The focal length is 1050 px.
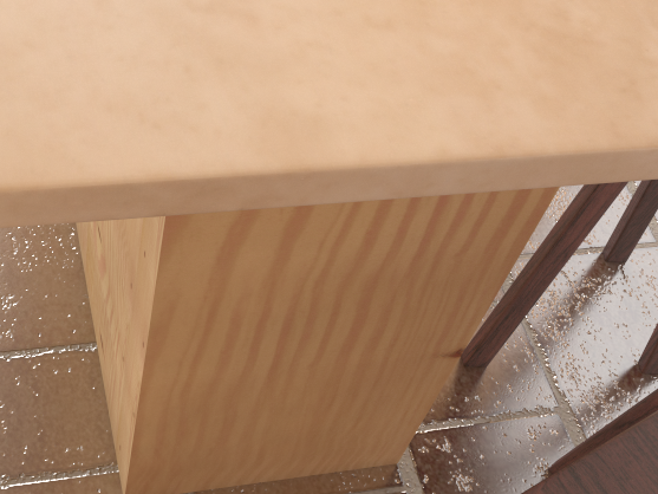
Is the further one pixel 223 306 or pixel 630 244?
pixel 630 244

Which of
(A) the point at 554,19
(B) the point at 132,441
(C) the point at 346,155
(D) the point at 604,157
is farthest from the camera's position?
(B) the point at 132,441

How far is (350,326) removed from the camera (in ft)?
5.20

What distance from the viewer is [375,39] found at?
82 cm

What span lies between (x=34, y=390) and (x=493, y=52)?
1384mm

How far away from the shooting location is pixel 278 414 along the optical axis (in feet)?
5.73

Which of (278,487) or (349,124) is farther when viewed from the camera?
(278,487)

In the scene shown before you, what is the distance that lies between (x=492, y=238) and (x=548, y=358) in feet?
2.84

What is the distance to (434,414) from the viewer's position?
2.13 m

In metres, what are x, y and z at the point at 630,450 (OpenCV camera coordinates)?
(0.31, 0.21, 1.13)

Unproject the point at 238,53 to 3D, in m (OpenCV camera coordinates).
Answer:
(-0.07, -0.14, 0.78)

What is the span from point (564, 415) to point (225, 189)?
164cm

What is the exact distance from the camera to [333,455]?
1.94 m

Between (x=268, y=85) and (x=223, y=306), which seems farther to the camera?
(x=223, y=306)

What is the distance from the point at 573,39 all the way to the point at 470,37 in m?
0.09

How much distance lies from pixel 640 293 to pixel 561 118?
5.75 ft

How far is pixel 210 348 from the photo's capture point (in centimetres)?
153

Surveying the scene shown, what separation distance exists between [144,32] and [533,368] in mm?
1648

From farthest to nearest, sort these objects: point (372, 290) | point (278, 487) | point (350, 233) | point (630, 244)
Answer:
point (630, 244), point (278, 487), point (372, 290), point (350, 233)

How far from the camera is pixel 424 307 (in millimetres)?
1598

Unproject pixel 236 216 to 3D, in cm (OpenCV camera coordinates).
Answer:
(-11, -4, 130)

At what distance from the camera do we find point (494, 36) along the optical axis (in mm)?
855

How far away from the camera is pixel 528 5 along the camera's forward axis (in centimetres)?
89
